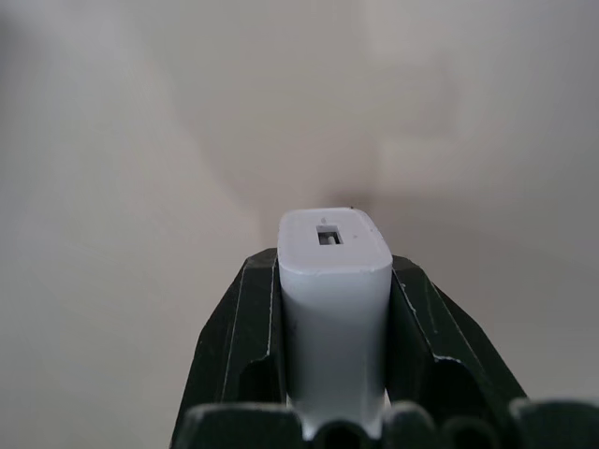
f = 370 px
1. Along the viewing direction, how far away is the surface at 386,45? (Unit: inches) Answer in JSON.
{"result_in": 4.5}
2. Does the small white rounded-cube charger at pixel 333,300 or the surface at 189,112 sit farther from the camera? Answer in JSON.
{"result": "surface at 189,112"}
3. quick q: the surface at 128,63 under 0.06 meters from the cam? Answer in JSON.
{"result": false}
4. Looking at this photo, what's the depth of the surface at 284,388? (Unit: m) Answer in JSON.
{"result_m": 0.068}
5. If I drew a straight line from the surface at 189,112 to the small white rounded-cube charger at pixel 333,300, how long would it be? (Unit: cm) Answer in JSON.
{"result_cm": 8.7}
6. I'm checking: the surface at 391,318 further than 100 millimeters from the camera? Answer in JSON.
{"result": false}
